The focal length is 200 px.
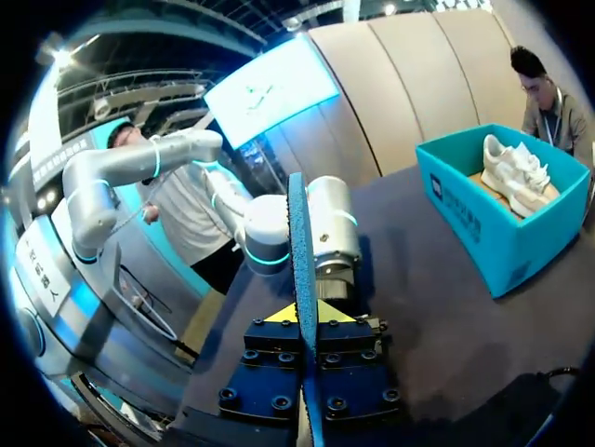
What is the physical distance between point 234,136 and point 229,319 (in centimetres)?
158.0

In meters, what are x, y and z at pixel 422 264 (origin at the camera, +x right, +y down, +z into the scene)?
(0.210, 0.066, 0.323)

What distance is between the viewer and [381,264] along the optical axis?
1.237ft

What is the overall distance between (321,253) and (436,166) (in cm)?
28.6

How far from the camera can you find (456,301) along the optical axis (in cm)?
22.9

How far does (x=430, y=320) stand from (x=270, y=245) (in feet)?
0.96

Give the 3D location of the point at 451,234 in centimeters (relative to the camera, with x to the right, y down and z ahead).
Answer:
(29.2, 1.1, 33.2)

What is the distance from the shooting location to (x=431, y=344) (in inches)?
7.96

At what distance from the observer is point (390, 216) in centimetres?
48.8

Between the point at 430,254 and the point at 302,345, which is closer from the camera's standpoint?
the point at 302,345

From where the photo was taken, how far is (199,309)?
6.565 feet

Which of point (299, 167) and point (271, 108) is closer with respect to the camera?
point (271, 108)

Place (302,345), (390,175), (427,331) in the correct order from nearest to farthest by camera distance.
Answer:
(302,345), (427,331), (390,175)

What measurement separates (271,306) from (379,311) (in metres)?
0.25

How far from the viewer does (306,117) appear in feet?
5.23

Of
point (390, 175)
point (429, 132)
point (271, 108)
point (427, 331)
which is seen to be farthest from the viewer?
point (429, 132)

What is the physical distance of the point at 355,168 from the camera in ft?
5.91

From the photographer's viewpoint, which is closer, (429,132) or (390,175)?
(390,175)

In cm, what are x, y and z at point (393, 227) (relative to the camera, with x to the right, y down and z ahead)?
(20.1, -0.3, 44.7)

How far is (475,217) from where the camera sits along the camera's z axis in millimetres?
219

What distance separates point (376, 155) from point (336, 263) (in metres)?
1.67

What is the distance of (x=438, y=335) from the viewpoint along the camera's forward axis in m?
0.21

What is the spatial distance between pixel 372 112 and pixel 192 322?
9.640 feet
